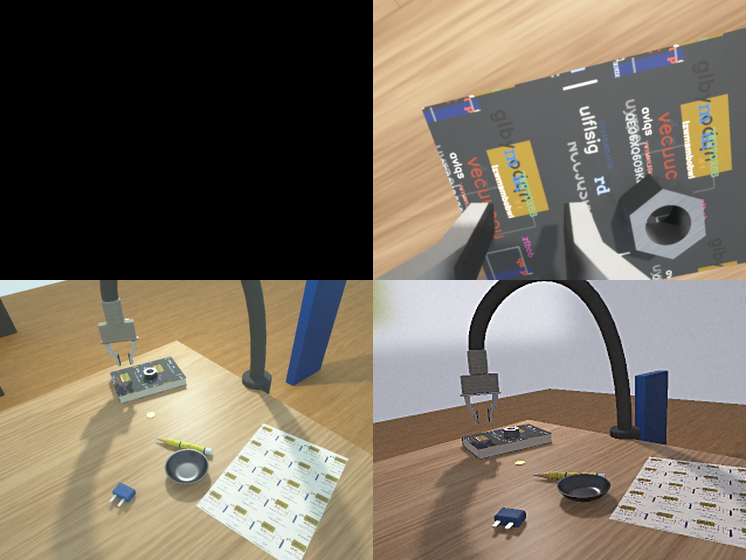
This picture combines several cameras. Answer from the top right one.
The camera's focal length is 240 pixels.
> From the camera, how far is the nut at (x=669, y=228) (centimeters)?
14.2 centimeters
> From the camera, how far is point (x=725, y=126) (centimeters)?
13.6 centimeters
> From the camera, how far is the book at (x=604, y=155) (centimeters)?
13.9 centimeters
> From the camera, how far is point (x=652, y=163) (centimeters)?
14.1 centimeters
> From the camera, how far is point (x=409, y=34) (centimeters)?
14.7 centimeters
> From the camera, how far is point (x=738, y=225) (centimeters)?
15.3 centimeters
